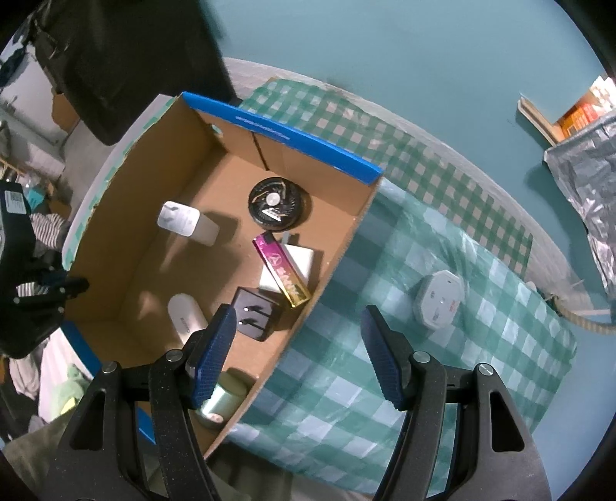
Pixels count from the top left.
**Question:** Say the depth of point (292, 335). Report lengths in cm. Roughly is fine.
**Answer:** 15 centimeters

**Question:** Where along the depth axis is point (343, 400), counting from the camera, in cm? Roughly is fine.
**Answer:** 23 centimeters

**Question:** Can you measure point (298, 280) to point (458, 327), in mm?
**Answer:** 213 millimeters

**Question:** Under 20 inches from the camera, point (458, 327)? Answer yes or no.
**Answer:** yes

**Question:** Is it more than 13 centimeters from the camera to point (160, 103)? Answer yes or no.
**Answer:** yes

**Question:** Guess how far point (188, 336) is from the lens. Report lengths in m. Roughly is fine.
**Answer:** 0.23 meters

